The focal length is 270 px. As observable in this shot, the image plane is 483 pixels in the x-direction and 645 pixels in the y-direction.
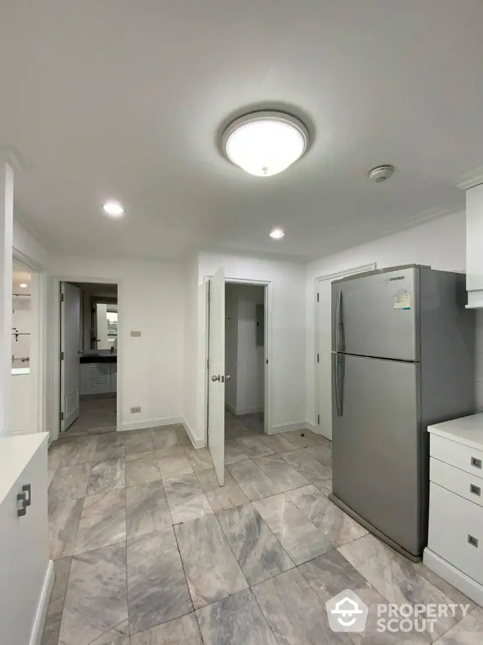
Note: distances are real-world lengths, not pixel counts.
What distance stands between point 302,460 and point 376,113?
9.77 feet

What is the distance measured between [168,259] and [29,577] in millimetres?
3333

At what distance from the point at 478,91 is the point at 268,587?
8.38ft

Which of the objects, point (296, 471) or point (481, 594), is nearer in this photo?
point (481, 594)

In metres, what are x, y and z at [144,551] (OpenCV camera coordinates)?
(-0.63, 1.48, 1.71)

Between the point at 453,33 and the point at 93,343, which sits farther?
the point at 93,343

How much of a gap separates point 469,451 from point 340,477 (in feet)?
3.29

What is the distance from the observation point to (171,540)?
1.80m

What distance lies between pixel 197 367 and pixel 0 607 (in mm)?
2340

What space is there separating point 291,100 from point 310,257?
104 inches

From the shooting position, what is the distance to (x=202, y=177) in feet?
5.54

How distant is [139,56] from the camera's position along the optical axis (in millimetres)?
922

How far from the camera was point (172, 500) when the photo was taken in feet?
7.27

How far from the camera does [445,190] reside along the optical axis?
6.08ft

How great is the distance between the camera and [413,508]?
1.65 metres

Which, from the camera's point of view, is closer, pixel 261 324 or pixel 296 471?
pixel 296 471

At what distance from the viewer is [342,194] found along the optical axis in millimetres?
1915

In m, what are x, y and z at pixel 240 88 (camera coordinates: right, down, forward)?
(-0.01, -0.93, 1.05)

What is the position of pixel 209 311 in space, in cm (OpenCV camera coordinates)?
(-36, -12, 306)

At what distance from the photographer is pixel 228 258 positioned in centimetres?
333

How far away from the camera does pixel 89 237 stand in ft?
9.28

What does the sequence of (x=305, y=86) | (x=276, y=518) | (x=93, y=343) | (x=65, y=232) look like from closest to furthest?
(x=305, y=86) → (x=276, y=518) → (x=65, y=232) → (x=93, y=343)

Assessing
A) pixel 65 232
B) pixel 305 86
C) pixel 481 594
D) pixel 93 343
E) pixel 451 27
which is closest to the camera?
pixel 451 27
